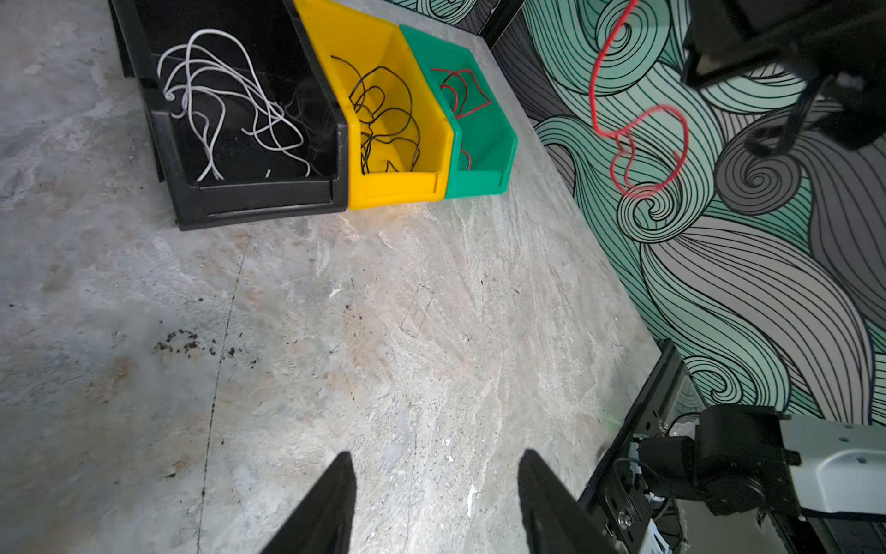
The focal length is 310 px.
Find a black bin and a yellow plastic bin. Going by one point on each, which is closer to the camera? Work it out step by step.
Black bin: pixel (152, 24), depth ≈ 24.3 cm
Yellow plastic bin: pixel (355, 37), depth ≈ 32.5 cm
Comparison: 24.3 < 32.5
Closer: black bin
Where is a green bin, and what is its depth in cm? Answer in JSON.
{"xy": [484, 133], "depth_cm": 42.5}
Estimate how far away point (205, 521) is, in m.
0.178
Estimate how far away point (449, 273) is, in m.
0.359
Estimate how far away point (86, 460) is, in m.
0.163
